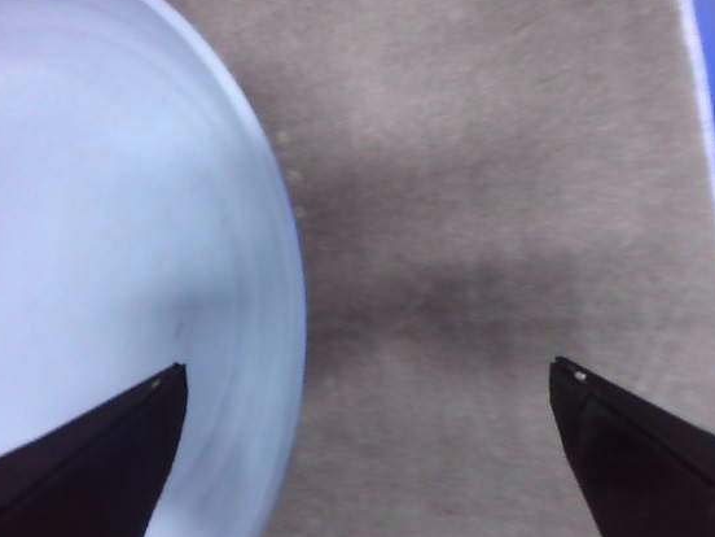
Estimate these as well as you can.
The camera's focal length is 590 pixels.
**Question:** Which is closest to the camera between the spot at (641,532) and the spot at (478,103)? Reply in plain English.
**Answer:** Between the spot at (641,532) and the spot at (478,103), the lens is nearest to the spot at (641,532).

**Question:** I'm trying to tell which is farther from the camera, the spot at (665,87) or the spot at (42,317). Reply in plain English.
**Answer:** Ranking the spot at (665,87) and the spot at (42,317) by depth, the farther comes out as the spot at (665,87).

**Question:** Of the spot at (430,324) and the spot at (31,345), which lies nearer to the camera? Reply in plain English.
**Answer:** Depth-wise, of the spot at (430,324) and the spot at (31,345), the nearer is the spot at (31,345).

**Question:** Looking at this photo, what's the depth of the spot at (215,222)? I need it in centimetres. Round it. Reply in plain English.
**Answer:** The estimated depth of the spot at (215,222) from the camera is 19 centimetres.

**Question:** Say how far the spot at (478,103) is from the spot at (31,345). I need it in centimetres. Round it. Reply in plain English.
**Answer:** The distance from the spot at (478,103) to the spot at (31,345) is 23 centimetres.

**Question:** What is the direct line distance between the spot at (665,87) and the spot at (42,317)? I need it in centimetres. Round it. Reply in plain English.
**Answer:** The spot at (665,87) and the spot at (42,317) are 27 centimetres apart.

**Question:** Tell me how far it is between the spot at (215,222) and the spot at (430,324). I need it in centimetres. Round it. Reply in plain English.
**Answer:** The distance of the spot at (215,222) from the spot at (430,324) is about 16 centimetres.

